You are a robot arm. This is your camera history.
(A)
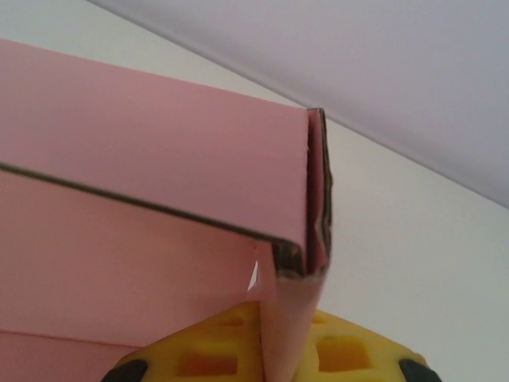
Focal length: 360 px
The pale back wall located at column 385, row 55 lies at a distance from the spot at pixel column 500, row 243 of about 27.2 centimeters.
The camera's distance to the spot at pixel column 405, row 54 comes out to 40.9 centimeters.
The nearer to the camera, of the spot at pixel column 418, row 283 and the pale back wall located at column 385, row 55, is the spot at pixel column 418, row 283.
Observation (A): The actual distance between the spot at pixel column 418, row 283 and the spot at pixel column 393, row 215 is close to 7.8 centimeters.
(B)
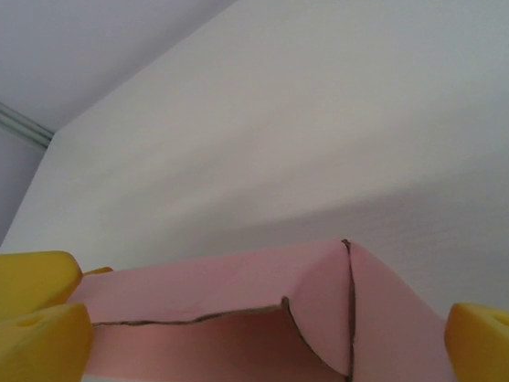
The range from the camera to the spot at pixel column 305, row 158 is 27.6 centimeters.
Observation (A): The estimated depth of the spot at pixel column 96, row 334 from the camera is 16.5 centimeters.
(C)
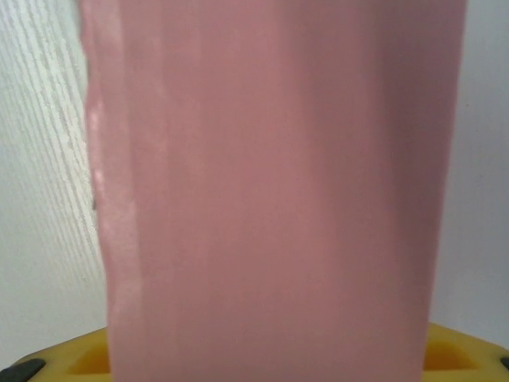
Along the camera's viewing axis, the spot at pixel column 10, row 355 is 16.2 centimeters out.
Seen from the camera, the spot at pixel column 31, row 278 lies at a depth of 15.4 centimeters.
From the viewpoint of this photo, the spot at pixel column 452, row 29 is 12.7 centimeters away.
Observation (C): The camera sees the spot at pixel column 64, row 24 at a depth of 13.0 centimeters.
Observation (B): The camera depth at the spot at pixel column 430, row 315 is 15.2 centimeters.
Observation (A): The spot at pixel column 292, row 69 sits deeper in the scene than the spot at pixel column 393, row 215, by 7.9 centimeters.
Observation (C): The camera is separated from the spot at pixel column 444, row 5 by 12.5 centimeters.
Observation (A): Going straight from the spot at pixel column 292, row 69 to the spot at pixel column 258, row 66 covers 4.6 centimeters.
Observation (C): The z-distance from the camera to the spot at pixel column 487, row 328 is 16.0 centimeters.
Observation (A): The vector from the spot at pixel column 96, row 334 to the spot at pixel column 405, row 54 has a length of 41.6 centimeters.
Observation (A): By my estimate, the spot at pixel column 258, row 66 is 46.5 centimeters from the camera.
